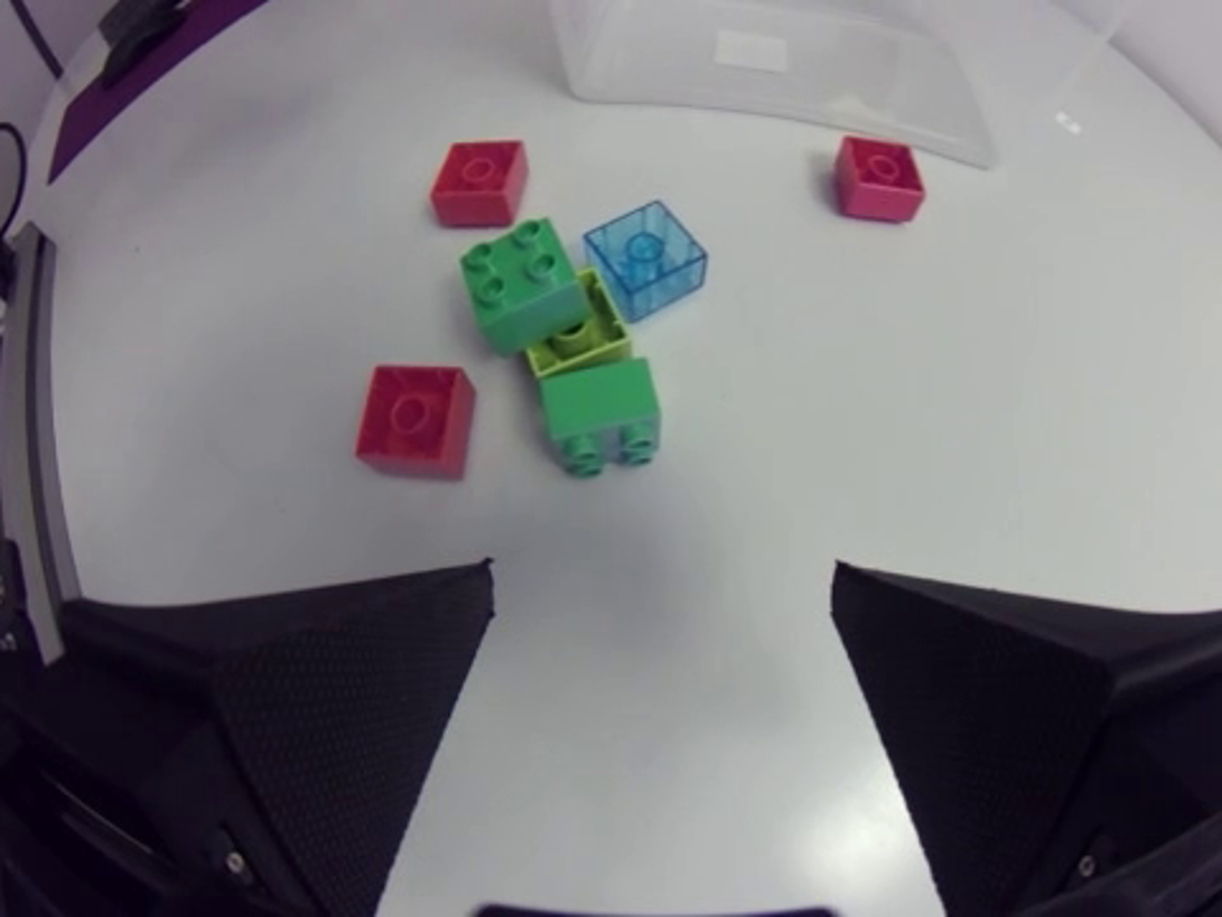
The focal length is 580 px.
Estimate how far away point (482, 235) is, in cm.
21.9
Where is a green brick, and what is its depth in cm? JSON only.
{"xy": [525, 291], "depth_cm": 16.0}
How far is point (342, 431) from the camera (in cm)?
18.7
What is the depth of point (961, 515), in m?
0.183
